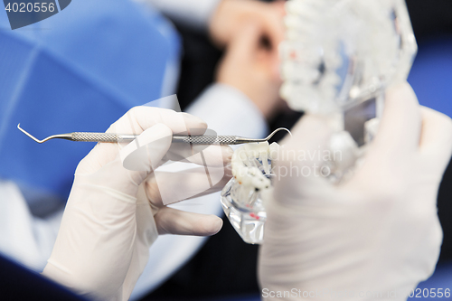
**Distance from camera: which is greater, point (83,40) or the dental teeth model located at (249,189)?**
point (83,40)

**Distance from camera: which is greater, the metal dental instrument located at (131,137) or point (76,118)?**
point (76,118)

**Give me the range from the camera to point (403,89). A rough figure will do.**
24 centimetres

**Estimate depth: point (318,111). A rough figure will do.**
23 centimetres

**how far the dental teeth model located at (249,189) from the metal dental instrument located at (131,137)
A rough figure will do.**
8 centimetres

